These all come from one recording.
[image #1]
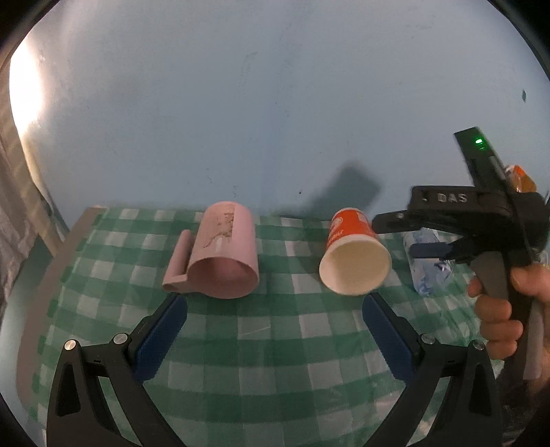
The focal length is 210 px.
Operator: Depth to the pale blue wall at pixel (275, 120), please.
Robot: 0.249 m or so.
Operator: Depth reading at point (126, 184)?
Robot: 0.288 m.
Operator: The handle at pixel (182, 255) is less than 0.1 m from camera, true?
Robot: No
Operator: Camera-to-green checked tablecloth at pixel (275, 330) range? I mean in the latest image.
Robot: 0.211 m or so.
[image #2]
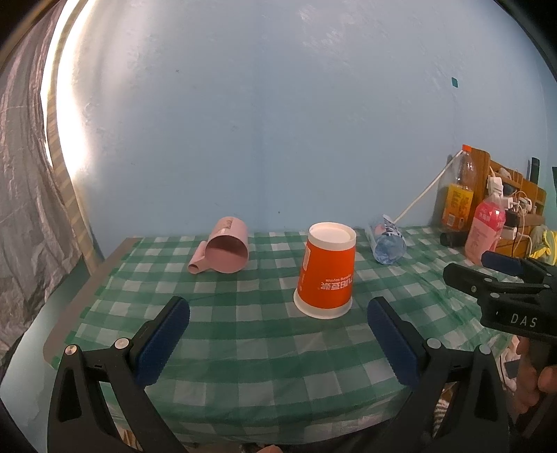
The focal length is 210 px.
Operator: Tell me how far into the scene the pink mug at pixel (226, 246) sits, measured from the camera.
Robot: 0.366 m or so.
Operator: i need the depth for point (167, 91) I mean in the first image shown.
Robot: It's roughly 0.204 m from the lens.
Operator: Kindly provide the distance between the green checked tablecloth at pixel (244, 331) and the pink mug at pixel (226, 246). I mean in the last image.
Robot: approx 0.162 m
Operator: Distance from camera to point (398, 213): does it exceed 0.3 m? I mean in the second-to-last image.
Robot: No
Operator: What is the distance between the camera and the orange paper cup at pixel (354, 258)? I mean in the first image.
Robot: About 0.237 m from the camera.
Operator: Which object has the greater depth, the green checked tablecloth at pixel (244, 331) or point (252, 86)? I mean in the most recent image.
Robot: Point (252, 86) is further.
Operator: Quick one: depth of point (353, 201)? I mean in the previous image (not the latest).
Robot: Point (353, 201) sits about 0.346 m away.
